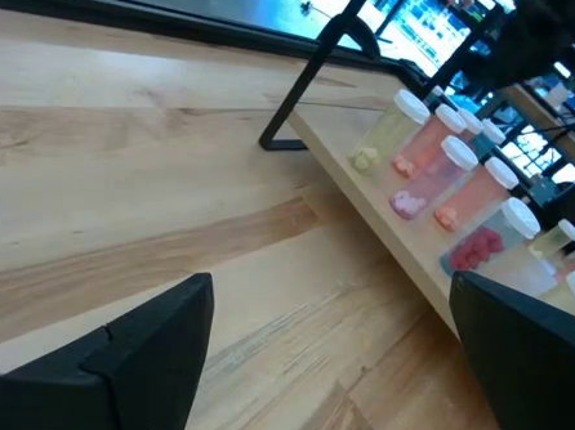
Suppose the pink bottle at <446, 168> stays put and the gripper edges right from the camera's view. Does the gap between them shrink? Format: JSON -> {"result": "yes"}
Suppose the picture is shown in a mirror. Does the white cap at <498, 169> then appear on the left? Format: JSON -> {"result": "yes"}
